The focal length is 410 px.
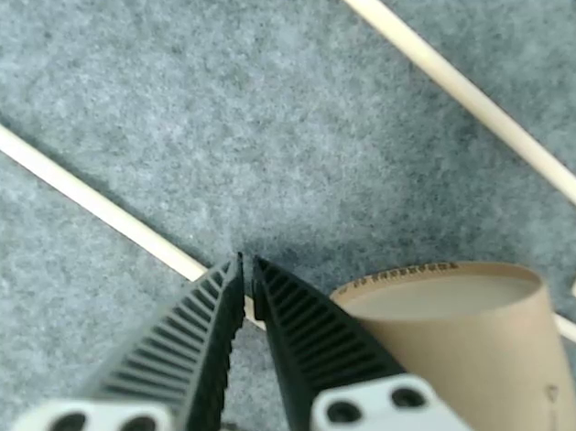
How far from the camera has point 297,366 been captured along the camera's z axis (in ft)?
0.275

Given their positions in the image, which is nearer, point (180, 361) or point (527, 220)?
point (180, 361)

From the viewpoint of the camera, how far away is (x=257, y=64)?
0.115m

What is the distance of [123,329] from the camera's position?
12.8cm

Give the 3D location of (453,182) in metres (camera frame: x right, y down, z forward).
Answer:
(0.050, -0.010, 0.125)

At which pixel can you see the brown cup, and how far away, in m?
(455, 344), 0.087 m

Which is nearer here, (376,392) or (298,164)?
(376,392)

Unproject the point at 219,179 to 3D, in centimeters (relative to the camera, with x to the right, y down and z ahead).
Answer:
(-2.0, -1.0, 12.1)

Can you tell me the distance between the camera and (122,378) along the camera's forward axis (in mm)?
79

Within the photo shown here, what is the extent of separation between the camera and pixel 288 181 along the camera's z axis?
0.122 meters

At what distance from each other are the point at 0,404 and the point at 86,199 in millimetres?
74

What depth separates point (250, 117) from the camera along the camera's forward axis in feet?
0.386

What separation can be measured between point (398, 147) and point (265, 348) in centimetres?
7.5

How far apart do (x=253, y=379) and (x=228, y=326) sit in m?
0.044

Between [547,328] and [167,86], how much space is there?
111 millimetres

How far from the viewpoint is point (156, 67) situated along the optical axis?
0.113 m

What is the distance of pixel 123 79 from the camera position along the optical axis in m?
0.113

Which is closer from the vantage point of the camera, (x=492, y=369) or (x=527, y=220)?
(x=492, y=369)

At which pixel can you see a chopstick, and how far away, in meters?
(88, 194), 0.117 meters
